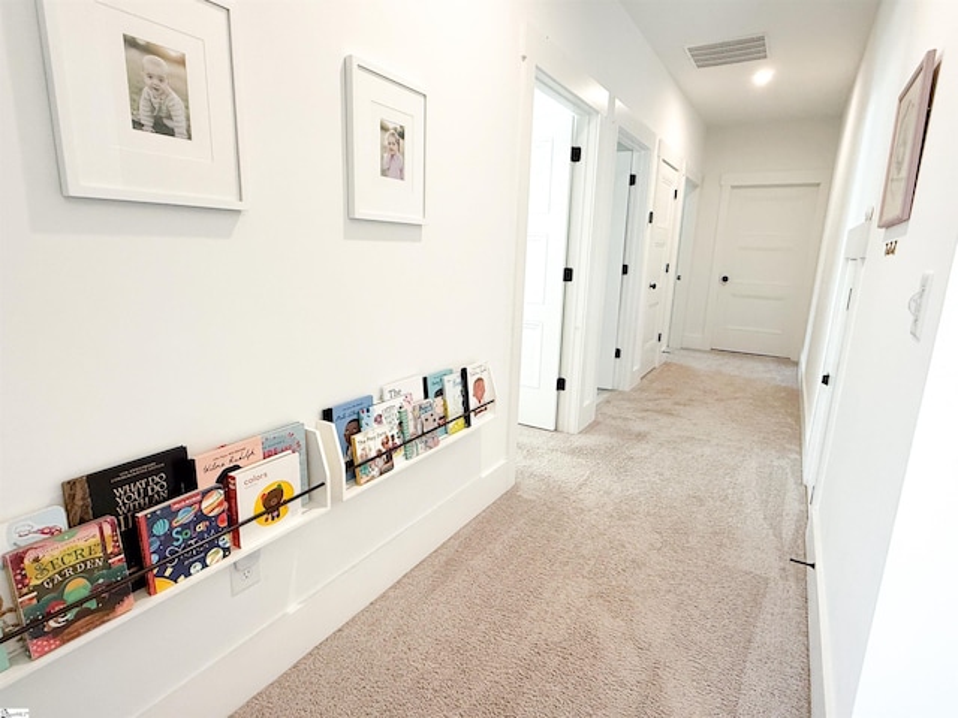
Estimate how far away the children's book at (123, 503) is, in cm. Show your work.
Endpoints: (69, 525), (193, 487)
Real size: about 25.7 cm
Size in pixels = sqrt((193 - 69)^2 + (525 - 487)^2) = 130 px
Focal length: about 500 px
Depth = focal length * real size / size in pixels = 500 * 25.7 / 130 = 98.8 cm
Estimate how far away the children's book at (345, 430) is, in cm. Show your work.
Endpoints: (370, 395), (347, 480)
Real size: about 25.4 cm
Size in pixels = sqrt((370 - 347)^2 + (480 - 395)^2) = 88 px
Depth = focal length * real size / size in pixels = 500 * 25.4 / 88 = 144.3 cm
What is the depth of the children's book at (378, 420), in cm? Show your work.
Endpoints: (397, 396), (395, 464)
Real size: about 21.2 cm
Size in pixels = sqrt((397 - 395)^2 + (464 - 396)^2) = 68 px
Depth = focal length * real size / size in pixels = 500 * 21.2 / 68 = 155.9 cm
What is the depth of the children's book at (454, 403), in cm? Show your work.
Endpoints: (452, 372), (455, 433)
Real size: about 22.9 cm
Size in pixels = sqrt((455 - 452)^2 + (433 - 372)^2) = 61 px
Depth = focal length * real size / size in pixels = 500 * 22.9 / 61 = 187.7 cm
